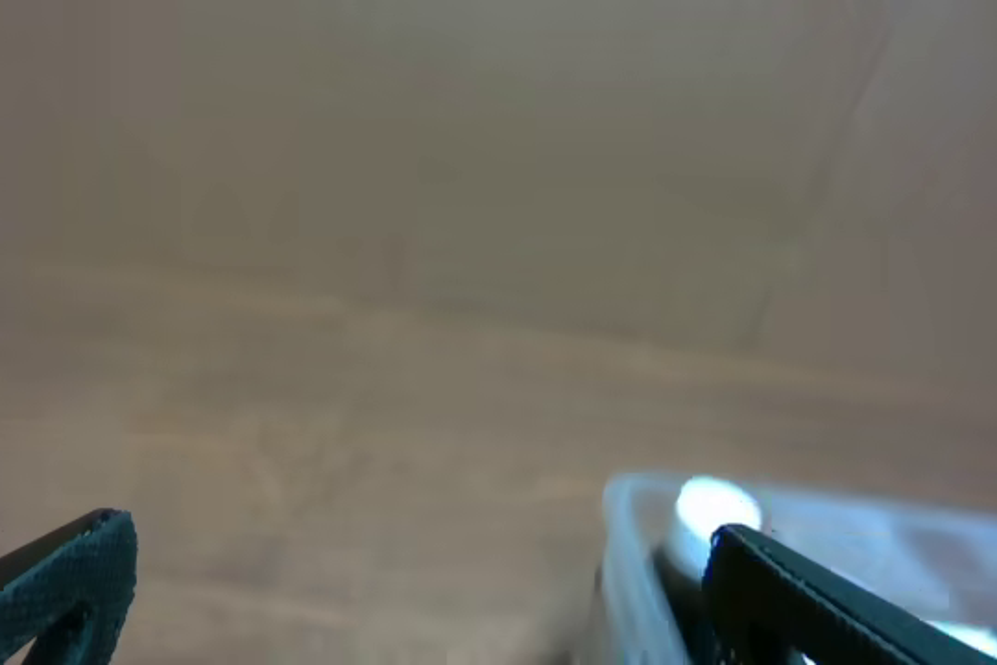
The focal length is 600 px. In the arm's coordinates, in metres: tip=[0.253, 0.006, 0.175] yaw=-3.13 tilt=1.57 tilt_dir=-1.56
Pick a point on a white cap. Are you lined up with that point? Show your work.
White cap: pixel (719, 507)
Going straight down, the gripper lands: below the picture
Error right in the picture: about 0.123 m
Error up in the picture: about 0.101 m
Picture right, in the arm's axes = (cos(yaw), sin(yaw)) = (cos(-3.13), sin(-3.13)) = (-1.000, -0.012)
Picture up, in the arm's axes = (-sin(yaw), cos(yaw)) = (0.012, -1.000)
Move = error right * picture right + error up * picture up = 0.123 * (-1.000, -0.012) + 0.101 * (0.012, -1.000) = (-0.122, -0.102) m
Target = tip + move = (0.253, 0.006) + (-0.122, -0.102) = (0.131, -0.096) m
Distance to move = sqrt((-0.122)^2 + (-0.102)^2) = 0.159 m
Lined up (within 0.02 m)? 0.159 >= 0.02, so no
